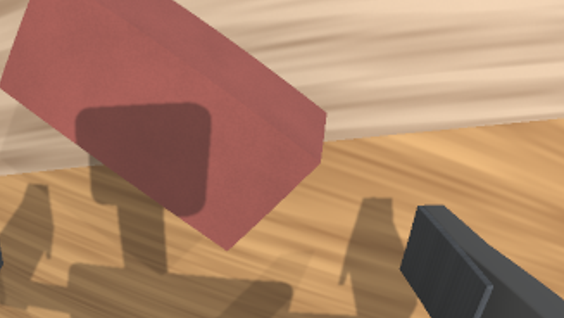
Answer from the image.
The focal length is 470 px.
Okay, the block seen at (161, 97) versus pixel (556, 251): which one's closer to the camera?
Answer:
the block seen at (161, 97)
how far away is pixel (225, 26) from the camera in this shot
Answer:
0.135 m
What's the depth to pixel (94, 108)?
Answer:
0.121 m
what is distance of pixel (520, 83) to the camera
Answer:
0.130 m
